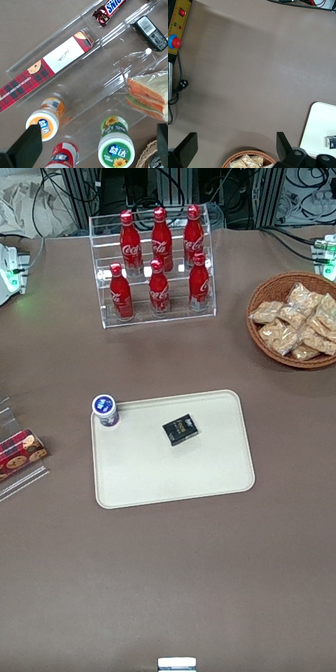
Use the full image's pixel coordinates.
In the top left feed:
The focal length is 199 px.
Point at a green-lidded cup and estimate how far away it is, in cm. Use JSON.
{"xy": [116, 150], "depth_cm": 29.2}
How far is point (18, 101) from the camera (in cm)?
51.1
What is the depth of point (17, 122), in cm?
52.5
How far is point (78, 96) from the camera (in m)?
0.510
